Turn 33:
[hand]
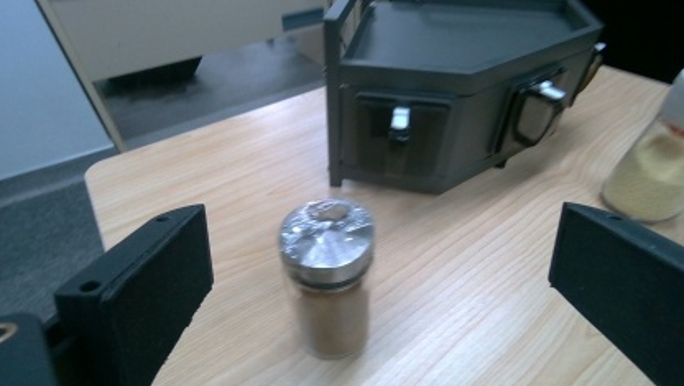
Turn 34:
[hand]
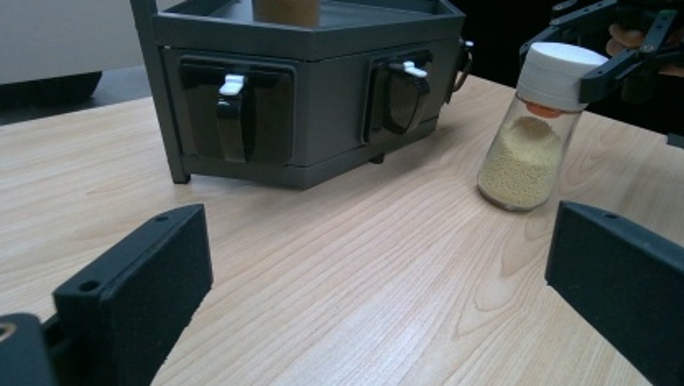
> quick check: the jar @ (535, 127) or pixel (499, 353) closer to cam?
pixel (499, 353)
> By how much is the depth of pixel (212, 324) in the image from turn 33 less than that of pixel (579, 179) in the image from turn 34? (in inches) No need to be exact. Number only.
5
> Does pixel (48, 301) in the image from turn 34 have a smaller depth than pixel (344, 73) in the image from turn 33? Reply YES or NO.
YES
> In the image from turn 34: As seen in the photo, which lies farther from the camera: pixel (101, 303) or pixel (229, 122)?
pixel (229, 122)
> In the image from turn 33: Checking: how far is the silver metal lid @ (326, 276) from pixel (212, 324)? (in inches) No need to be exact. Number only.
5
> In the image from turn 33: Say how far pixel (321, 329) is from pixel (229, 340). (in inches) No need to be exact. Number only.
3
